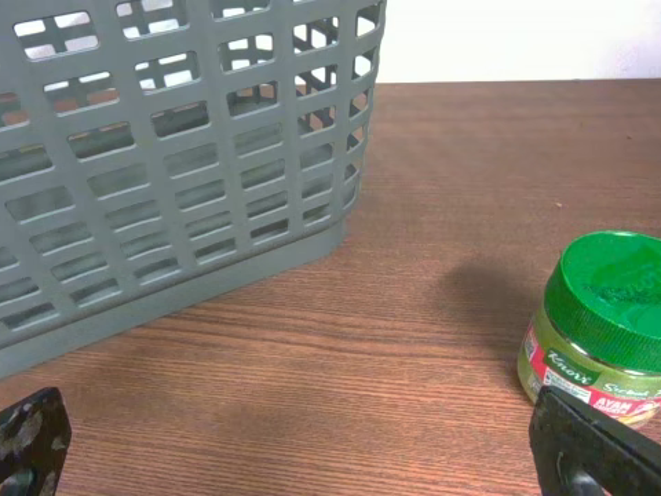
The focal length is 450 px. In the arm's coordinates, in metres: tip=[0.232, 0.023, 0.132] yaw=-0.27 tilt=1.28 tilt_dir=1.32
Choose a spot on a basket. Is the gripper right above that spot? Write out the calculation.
Basket: at (76, 208)
Where the gripper would land: below the image
Offset right in the image ≈ -0.113 m
Offset up in the image ≈ 0.126 m
Image right, in the arm's axes = (cos(yaw), sin(yaw)) = (cos(-0.27), sin(-0.27)) = (0.964, -0.267)
Image up, in the arm's axes = (-sin(yaw), cos(yaw)) = (0.267, 0.964)
Move = offset right × image right + offset up × image up = -0.113 × (0.964, -0.267) + 0.126 × (0.267, 0.964) = (-0.075, 0.152) m
New position = tip + move = (0.232, 0.023) + (-0.075, 0.152) = (0.157, 0.175) m
Distance to move = √((-0.075)² + 0.152²) = 0.169 m
Lined up (within 0.02 m)? 0.169 ≥ 0.02, so no
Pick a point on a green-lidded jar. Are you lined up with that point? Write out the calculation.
Green-lidded jar: at (635, 317)
Where the gripper would land: below the image
Offset right in the image ≈ 0.131 m
Offset up in the image ≈ 0.069 m
Image right, in the arm's axes = (cos(yaw), sin(yaw)) = (cos(-0.27), sin(-0.27)) = (0.964, -0.267)
Image up, in the arm's axes = (-sin(yaw), cos(yaw)) = (0.267, 0.964)
Move = offset right × image right + offset up × image up = 0.131 × (0.964, -0.267) + 0.069 × (0.267, 0.964) = (0.145, 0.032) m
New position = tip + move = (0.232, 0.023) + (0.145, 0.032) = (0.377, 0.055) m
Distance to move = √(0.145² + 0.032²) = 0.148 m
Lined up (within 0.02 m)? 0.148 ≥ 0.02, so no
